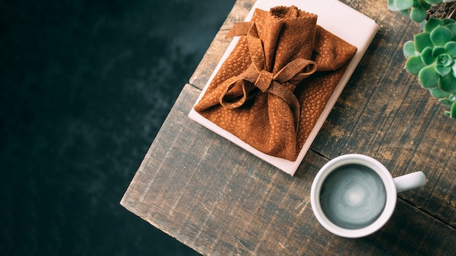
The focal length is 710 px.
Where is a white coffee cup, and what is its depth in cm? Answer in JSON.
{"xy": [357, 195], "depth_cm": 73.7}
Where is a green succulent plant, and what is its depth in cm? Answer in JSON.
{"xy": [434, 60], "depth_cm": 60.8}
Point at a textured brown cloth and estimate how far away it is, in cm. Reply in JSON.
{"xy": [276, 80], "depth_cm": 74.1}
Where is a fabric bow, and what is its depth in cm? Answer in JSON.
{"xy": [264, 76], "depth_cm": 74.0}
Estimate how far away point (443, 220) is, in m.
0.77
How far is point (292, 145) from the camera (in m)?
0.76
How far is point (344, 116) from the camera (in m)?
0.79
